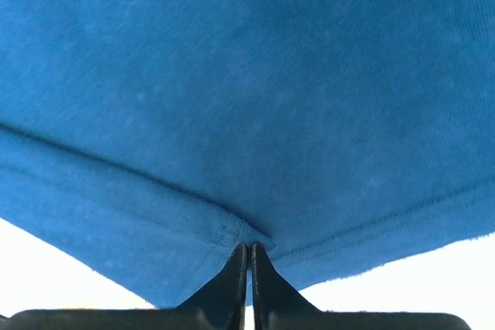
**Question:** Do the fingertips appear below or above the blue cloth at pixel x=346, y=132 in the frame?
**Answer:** below

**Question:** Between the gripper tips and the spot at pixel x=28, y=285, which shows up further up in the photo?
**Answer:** the gripper tips

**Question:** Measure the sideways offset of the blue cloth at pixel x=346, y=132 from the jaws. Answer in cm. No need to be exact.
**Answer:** right by 3 centimeters

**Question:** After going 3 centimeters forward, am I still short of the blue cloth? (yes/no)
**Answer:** no

